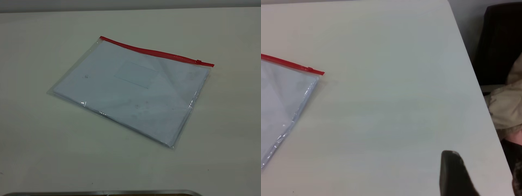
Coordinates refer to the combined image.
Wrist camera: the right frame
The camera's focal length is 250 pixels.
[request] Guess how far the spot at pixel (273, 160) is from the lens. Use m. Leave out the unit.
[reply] 0.467
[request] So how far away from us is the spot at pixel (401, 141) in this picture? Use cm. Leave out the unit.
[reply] 48.8
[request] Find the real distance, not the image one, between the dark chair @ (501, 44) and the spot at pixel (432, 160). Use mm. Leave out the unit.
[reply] 709
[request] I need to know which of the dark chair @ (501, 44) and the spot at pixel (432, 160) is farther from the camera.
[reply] dark chair @ (501, 44)
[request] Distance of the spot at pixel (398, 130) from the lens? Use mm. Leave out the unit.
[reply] 501
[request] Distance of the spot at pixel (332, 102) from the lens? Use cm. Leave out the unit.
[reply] 53.5
